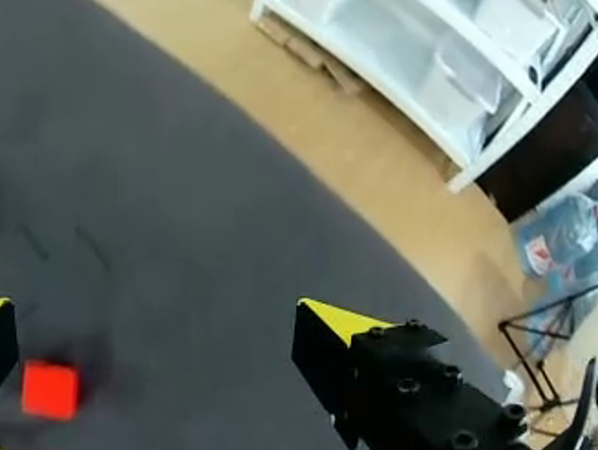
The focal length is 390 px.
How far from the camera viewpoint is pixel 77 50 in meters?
0.307

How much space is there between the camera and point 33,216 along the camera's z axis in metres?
0.238

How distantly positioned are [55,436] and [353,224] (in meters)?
0.287

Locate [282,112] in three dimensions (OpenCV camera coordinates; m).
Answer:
(-0.049, -0.389, 1.320)

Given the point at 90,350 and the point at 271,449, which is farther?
the point at 271,449

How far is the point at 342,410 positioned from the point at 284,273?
0.217 metres

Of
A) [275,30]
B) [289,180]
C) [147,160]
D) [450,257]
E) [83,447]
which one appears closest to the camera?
[83,447]

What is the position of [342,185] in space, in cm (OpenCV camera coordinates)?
(14.8, -12.5, 128.4)

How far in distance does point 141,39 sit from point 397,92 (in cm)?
119.4

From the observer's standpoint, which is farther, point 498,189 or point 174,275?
point 498,189

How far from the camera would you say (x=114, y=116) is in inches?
11.61

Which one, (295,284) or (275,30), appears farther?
(275,30)

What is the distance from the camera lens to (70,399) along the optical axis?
0.602 feet

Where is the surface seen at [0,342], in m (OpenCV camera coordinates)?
(-0.076, 0.036, 0.079)

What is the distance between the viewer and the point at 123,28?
0.339 metres

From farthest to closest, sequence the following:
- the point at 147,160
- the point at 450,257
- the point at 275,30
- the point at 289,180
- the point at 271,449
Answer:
the point at 275,30 > the point at 450,257 > the point at 289,180 > the point at 147,160 > the point at 271,449

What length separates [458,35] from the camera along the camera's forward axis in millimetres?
1304

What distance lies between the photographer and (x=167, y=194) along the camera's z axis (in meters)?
0.288

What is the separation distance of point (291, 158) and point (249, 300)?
0.444 ft

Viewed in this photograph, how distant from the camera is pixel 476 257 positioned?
4.614 ft

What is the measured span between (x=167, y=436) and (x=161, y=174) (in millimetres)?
201

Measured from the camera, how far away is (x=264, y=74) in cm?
136.6

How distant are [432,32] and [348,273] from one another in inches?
63.90
